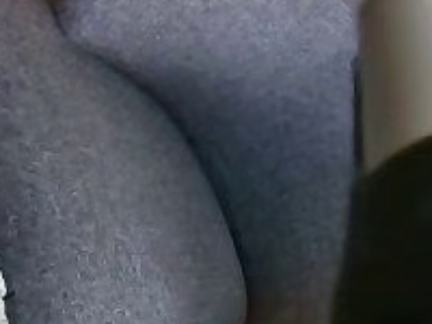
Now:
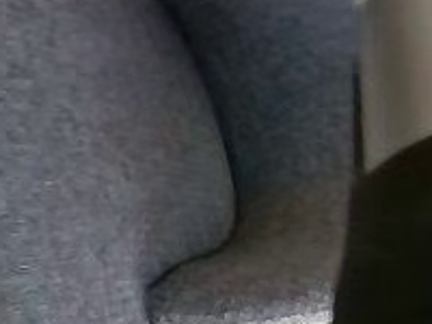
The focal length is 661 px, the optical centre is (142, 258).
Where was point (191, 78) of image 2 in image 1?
[199, 181]
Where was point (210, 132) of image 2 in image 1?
[219, 227]
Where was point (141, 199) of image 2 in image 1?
[181, 308]
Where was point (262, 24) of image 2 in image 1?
[257, 130]
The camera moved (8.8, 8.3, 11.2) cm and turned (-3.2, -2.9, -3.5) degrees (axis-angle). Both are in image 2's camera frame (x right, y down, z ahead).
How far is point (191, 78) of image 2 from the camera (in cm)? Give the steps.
In image 1: (199, 181)
Lens distortion: small
Corrected for the turn = (199, 181) rotated by (3.2, 2.9, 3.5) degrees = (239, 147)
Shift in y = 147 - 78 = 69 px
Pixels from centre = 147 - 258 = -111 px
Depth = (focal length * move down - pixels from centre * move ahead) / shift = (661 * 8.3 - (-111) * 11.2) / 69 = (5486.3 - (-1243.2)) / 69 = 6729.5 / 69 = 97.5 cm
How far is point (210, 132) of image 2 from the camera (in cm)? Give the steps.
In image 1: (219, 227)
Lens distortion: small
Corrected for the turn = (219, 227) rotated by (3.2, 2.9, 3.5) degrees = (256, 195)
Shift in y = 195 - 132 = 63 px
Pixels from centre = 195 - 258 = -63 px
Depth = (focal length * move down - pixels from centre * move ahead) / shift = (661 * 8.3 - (-63) * 11.2) / 63 = (5486.3 - (-705.6)) / 63 = 6191.9 / 63 = 98.3 cm
